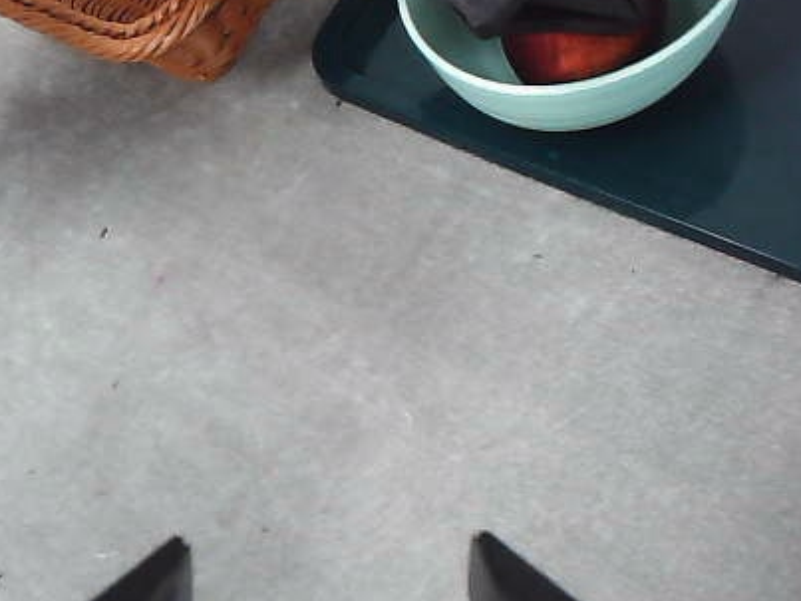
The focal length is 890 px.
### Compared with the basket seen at 183,22, which side is the dark tray seen at 794,158 on in the image, left or right?
right

### With respect to the picture, does the basket seen at 183,22 head down or up to reach the dark tray seen at 794,158?
down

### Determine whether a 20 centimetres forward translation of the gripper moves the fingertips beyond the point level with the basket seen at 183,22. Yes or no?
no

